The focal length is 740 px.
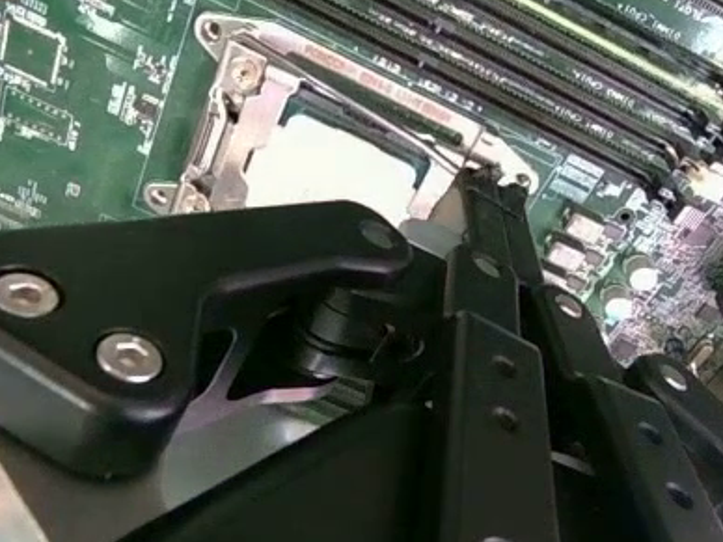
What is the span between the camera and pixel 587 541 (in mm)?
80

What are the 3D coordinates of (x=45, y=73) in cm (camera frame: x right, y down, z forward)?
(-8.9, -5.6, 21.5)

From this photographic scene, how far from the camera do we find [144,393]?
0.071 meters

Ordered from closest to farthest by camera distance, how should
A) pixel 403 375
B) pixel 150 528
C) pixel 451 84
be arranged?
pixel 150 528, pixel 403 375, pixel 451 84

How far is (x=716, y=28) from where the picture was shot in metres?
0.176

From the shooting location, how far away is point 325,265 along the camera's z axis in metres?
0.103

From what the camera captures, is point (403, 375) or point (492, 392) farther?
point (403, 375)

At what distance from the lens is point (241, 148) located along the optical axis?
20.9 centimetres

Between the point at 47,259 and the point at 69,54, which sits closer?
the point at 47,259

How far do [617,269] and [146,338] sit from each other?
172 mm

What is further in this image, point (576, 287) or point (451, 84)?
point (576, 287)

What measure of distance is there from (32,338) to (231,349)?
3.1 cm

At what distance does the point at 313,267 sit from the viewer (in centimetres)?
10.2

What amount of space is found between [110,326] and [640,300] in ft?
0.599

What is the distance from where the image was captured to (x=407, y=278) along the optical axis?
0.380 ft

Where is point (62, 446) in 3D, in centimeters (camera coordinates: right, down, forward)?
(-2.8, 1.7, 7.2)

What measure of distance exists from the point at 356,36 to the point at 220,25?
37mm

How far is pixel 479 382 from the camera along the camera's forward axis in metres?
0.086

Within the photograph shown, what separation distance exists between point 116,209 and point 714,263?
0.601 ft

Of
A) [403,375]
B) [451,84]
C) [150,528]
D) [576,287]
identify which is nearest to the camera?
[150,528]

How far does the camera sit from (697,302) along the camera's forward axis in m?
0.219

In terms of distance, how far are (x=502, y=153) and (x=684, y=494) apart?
13.4 centimetres

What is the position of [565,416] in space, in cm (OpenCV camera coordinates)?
(2.8, 2.0, 10.0)
